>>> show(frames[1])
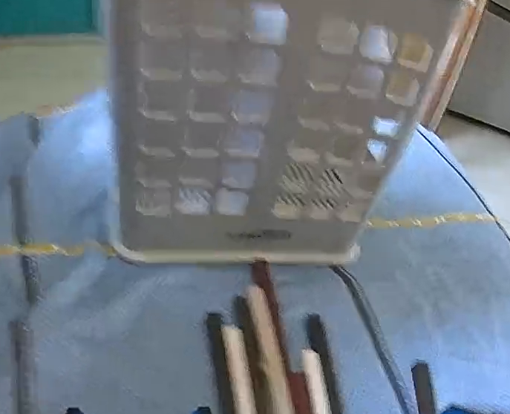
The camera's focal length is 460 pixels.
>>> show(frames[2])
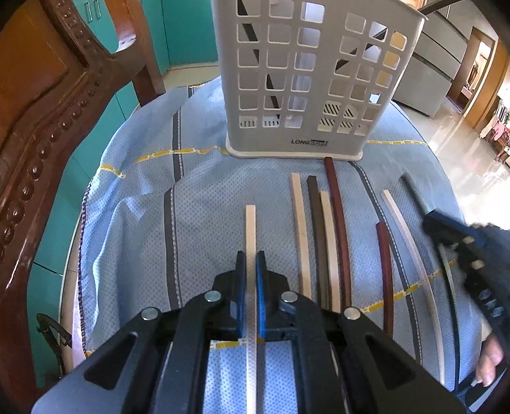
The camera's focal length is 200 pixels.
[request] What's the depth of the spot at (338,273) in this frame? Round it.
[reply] 13 centimeters
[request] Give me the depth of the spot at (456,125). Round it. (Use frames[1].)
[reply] 170 centimeters
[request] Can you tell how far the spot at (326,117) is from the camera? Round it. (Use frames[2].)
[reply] 14 centimeters
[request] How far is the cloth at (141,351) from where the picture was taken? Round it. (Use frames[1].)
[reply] 18 centimeters
